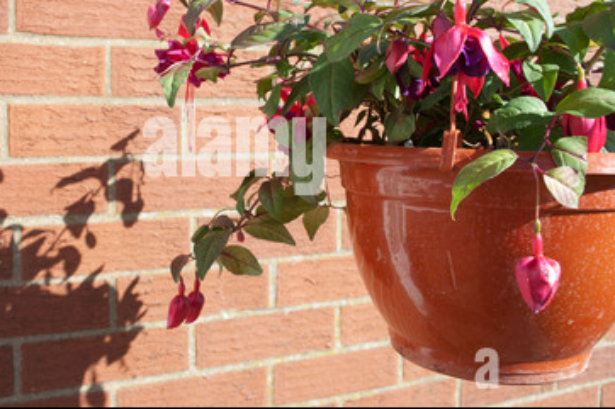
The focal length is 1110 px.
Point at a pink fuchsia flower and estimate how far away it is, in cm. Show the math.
Pixel: (464, 56)
Endpoints: (454, 5), (479, 92)
Apparent span = √((479 − 454)² + (92 − 5)²) = 91 px
Physical span ≈ 6.4 cm
Distance = focal length × physical span / apparent span = 1110 × 6.4 / 91 = 78.1 cm
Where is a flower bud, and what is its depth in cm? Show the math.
Pixel: (586, 128)
Endpoints: (578, 82), (600, 150)
Apparent span = √((600 − 578)² + (150 − 82)²) = 71 px
Physical span ≈ 5.3 cm
Distance = focal length × physical span / apparent span = 1110 × 5.3 / 71 = 82.9 cm
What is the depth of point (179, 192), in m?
1.203
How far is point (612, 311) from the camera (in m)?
0.880
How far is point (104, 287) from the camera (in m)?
1.175
